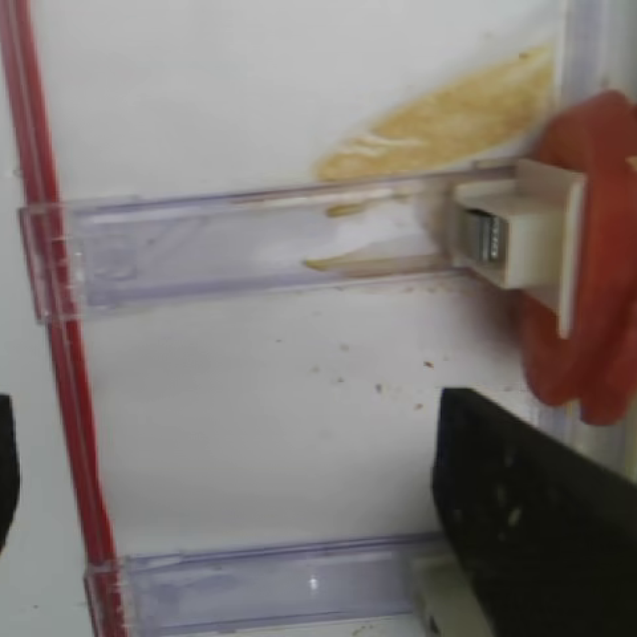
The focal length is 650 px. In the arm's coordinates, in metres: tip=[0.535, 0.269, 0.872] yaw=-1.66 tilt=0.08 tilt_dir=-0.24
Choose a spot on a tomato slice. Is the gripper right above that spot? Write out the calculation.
Tomato slice: at (597, 140)
Going straight down, the gripper lands at: (219, 285)
Error right in the picture ~ 0.093 m
Error up in the picture ~ 0.049 m
Picture right, in the arm's axes = (cos(yaw), sin(yaw)) = (cos(-1.66), sin(-1.66)) = (-0.089, -0.996)
Picture up, in the arm's axes = (-sin(yaw), cos(yaw)) = (0.996, -0.089)
Move = error right * picture right + error up * picture up = 0.093 * (-0.089, -0.996) + 0.049 * (0.996, -0.089) = (0.041, -0.097) m
Target = tip + move = (0.535, 0.269) + (0.041, -0.097) = (0.576, 0.172) m
Distance to move = sqrt(0.041**2 + (-0.097)**2) = 0.105 m
Lined up (within 0.02 m)? 0.105 >= 0.02, so no
